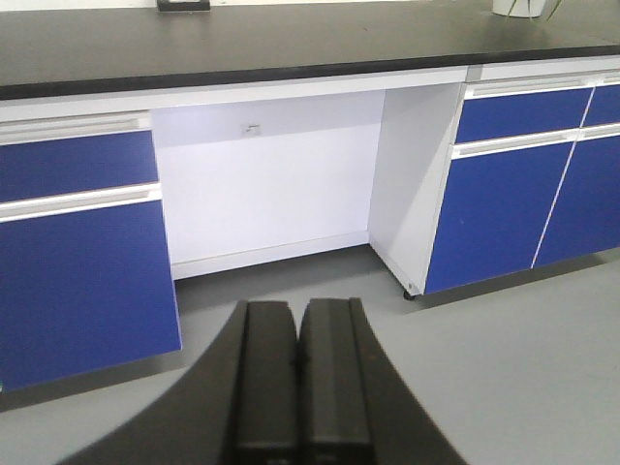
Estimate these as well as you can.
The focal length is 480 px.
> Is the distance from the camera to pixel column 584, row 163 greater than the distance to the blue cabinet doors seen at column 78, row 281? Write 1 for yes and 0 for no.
1
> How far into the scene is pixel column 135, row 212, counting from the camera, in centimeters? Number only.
95.2
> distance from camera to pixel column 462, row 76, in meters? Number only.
1.043
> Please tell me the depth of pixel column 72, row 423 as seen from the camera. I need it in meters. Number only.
1.070
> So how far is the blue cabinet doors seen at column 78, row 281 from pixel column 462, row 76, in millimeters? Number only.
915
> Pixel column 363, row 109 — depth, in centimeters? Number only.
141.7
